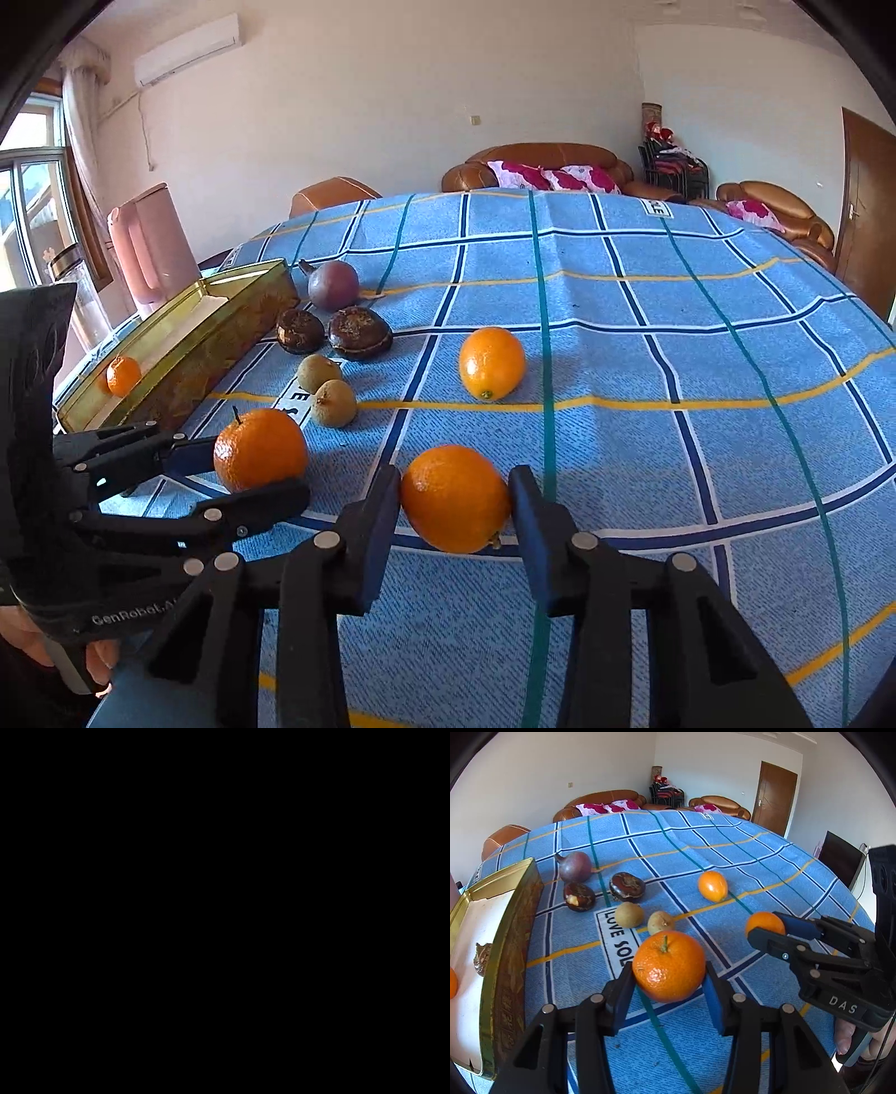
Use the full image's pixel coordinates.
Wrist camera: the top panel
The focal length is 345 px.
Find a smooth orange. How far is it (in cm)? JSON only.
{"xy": [454, 498], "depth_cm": 10.2}
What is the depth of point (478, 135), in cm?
231.3
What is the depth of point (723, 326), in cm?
20.3
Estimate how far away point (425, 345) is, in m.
0.239
